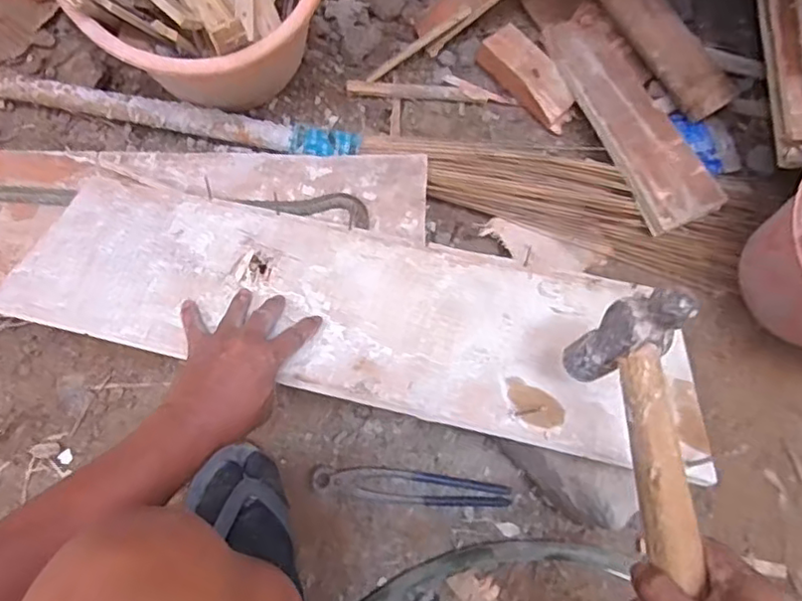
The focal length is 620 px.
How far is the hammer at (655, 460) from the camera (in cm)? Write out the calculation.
Opposite edges: (678, 288), (688, 594)
True size across the view: about 19.7 cm
Apparent size = sqrt((688 - 678)^2 + (594 - 288)^2) = 306 px
Depth = focal length * true size / apparent size = 620 * 19.7 / 306 = 39.9 cm
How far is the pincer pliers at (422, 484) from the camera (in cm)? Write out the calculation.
Opposite edges: (311, 474), (512, 501)
True size across the view: about 23.5 cm
Apparent size = sqrt((512 - 311)^2 + (501 - 474)^2) = 203 px
Depth = focal length * true size / apparent size = 620 * 23.5 / 203 = 71.8 cm
